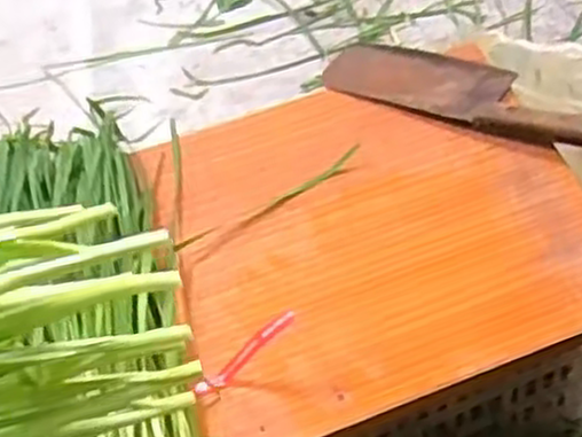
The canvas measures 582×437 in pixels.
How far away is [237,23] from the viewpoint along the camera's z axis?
152.3 centimetres

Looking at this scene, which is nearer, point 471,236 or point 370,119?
point 471,236

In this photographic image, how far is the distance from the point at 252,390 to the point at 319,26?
37.21 inches

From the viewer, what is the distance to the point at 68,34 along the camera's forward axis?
154.4cm

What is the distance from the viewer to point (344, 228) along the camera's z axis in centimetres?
75.4

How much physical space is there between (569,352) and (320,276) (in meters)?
0.257

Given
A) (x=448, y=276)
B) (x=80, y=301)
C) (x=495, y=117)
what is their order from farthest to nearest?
1. (x=495, y=117)
2. (x=448, y=276)
3. (x=80, y=301)

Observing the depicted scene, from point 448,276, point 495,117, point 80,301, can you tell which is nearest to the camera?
point 80,301

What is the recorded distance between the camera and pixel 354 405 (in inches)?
24.99

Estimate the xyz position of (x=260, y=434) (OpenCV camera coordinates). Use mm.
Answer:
(-22, 163, 636)

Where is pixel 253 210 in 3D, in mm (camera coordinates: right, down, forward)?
(-33, -7, 786)

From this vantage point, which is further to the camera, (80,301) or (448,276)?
(448,276)

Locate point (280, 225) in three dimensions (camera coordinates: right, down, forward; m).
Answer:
(-0.008, 0.007, 0.768)

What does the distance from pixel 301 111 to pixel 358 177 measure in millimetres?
111

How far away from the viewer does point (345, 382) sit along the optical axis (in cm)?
65.0

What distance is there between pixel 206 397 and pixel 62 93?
90.6cm

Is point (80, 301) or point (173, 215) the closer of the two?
point (80, 301)

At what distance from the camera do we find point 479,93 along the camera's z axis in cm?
82.8

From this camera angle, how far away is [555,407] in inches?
32.76

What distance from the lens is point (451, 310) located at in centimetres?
68.7

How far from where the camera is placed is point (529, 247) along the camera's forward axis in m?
0.703

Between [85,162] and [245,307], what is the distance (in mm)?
223

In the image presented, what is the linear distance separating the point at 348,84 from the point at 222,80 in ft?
1.889
